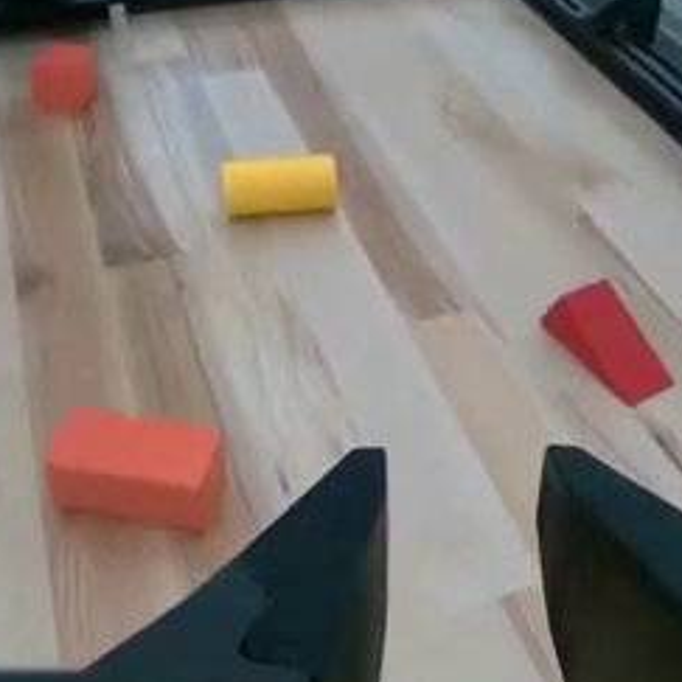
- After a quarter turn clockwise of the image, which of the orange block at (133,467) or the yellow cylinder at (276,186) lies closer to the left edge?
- the orange block
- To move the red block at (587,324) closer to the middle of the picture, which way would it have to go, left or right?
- left
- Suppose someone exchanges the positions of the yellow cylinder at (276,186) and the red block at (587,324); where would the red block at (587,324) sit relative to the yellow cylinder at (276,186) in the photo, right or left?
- left
